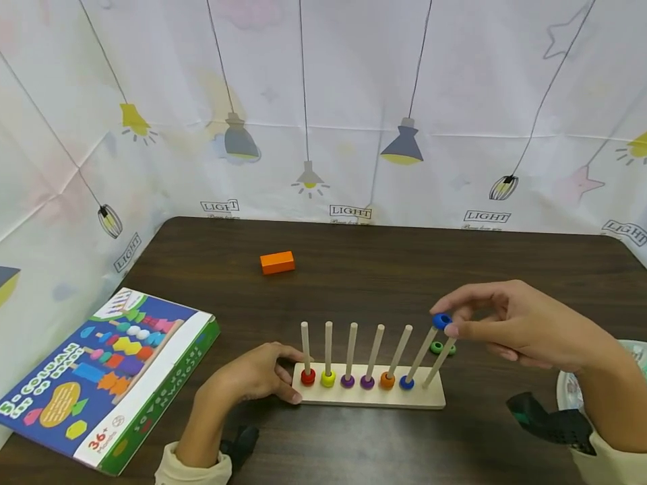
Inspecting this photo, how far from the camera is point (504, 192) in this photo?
24.64 inches

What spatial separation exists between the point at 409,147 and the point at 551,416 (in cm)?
45.6

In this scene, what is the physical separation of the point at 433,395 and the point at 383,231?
0.441m

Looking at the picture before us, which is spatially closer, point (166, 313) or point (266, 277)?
point (166, 313)

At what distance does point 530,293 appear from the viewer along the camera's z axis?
11.14 inches

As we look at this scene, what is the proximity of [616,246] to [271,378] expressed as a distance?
77.0 centimetres

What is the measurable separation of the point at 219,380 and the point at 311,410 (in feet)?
0.500

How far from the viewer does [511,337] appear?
0.892 feet

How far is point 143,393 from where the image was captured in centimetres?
42.2

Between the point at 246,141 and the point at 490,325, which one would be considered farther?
the point at 246,141

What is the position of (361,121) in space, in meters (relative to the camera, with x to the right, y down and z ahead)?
(0.065, -0.225, 0.557)

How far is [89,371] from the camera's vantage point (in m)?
0.451

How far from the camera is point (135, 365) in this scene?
0.454m

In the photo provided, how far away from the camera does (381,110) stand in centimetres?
53.8

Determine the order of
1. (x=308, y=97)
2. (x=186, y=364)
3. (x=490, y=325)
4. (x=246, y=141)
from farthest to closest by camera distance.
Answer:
(x=246, y=141)
(x=308, y=97)
(x=186, y=364)
(x=490, y=325)

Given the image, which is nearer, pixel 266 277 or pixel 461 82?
pixel 461 82

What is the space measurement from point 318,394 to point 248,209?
474 mm

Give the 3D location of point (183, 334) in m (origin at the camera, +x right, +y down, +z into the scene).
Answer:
(-0.199, 0.147, 0.480)

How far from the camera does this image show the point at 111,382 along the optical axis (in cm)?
43.6

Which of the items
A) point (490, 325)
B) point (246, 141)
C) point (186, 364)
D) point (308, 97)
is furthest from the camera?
point (246, 141)

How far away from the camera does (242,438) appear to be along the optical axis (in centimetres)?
40.9

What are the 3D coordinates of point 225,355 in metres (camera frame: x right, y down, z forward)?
(-0.157, 0.202, 0.537)

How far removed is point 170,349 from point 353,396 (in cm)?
26.1
